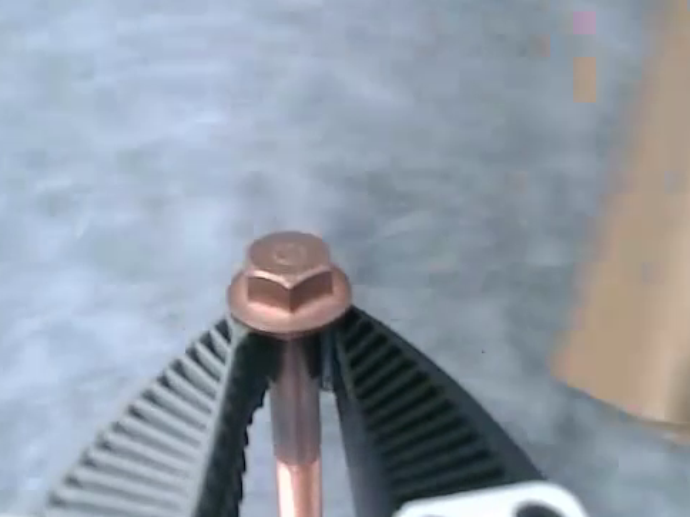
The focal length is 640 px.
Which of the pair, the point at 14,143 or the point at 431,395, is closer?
the point at 431,395

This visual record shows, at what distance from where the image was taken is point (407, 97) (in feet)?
0.542

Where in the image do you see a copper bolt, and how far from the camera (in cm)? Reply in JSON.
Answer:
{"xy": [290, 289], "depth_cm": 10.6}

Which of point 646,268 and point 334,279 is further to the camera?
point 646,268

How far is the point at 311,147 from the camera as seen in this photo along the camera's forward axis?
163mm

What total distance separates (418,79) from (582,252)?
0.063m

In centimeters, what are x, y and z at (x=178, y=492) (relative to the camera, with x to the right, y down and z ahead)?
(-2.1, 3.0, 8.4)

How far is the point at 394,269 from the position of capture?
16.4 cm

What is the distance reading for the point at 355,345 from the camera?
110 mm

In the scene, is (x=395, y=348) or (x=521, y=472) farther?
(x=395, y=348)

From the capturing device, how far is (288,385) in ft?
0.376

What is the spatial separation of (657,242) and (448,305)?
0.051 meters

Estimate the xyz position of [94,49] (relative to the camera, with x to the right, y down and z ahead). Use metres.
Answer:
(-0.062, -0.052, 0.158)

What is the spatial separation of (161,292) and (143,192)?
0.082ft

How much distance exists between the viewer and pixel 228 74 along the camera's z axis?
6.34 inches

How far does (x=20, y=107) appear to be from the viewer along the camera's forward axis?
0.156 meters

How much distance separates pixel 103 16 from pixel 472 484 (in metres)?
0.139

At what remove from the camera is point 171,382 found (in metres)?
0.103
